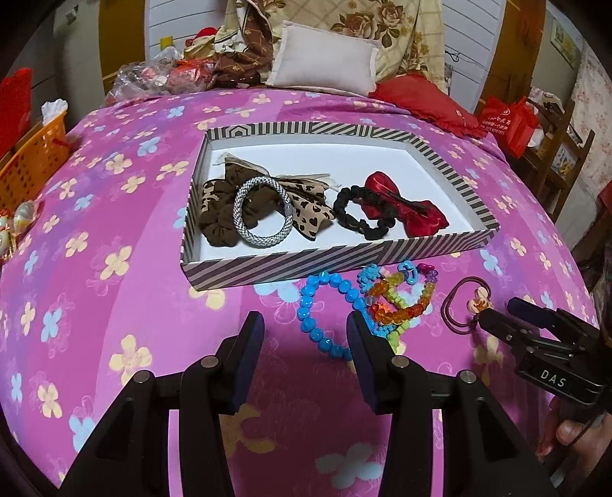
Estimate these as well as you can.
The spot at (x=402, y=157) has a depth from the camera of 33.3 cm.
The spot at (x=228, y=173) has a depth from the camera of 19.5 cm.
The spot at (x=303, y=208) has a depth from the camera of 20.0 cm.
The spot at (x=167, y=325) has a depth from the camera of 14.5 cm.
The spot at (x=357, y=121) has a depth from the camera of 42.2 cm.
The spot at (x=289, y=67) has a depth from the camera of 64.4 cm.
